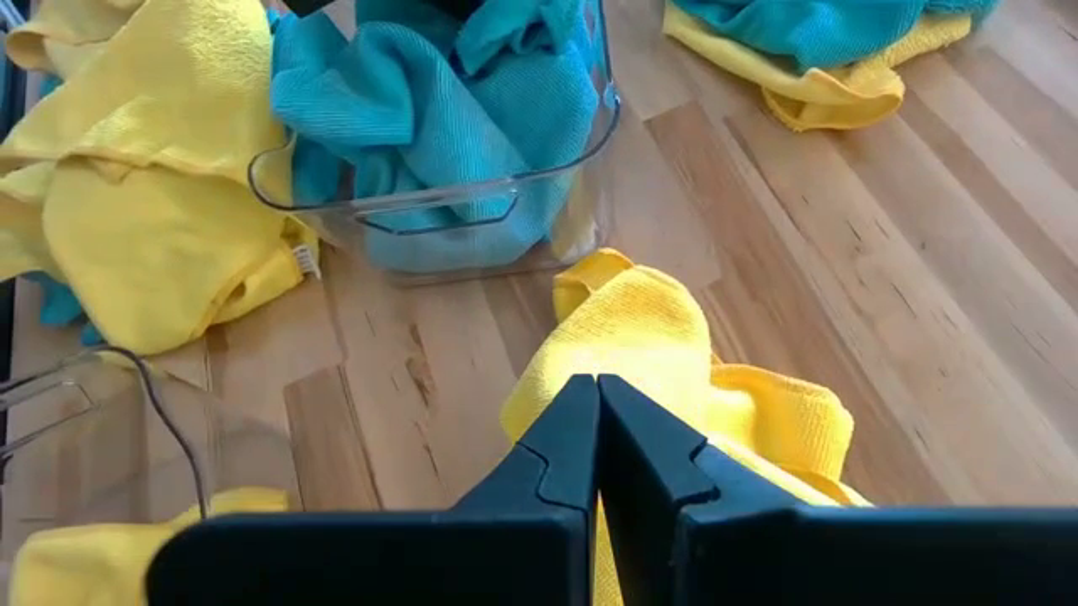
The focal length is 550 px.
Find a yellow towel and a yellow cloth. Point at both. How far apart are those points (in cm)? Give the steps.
Yellow towel: pixel (844, 98), depth ≈ 29.4 cm
Yellow cloth: pixel (630, 334), depth ≈ 24.7 cm
Gap in the image plane ≈ 17.6 cm
Depth gap = 29.4 - 24.7 = 4.7 cm
Total distance = √(gap in the image plane² + depth gap²) = √(17.6² + 4.7²) = 18.2 cm
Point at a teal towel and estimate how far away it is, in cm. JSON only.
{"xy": [829, 32], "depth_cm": 30.0}
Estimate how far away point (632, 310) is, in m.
0.255
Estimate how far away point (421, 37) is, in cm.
29.0
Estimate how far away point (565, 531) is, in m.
0.034
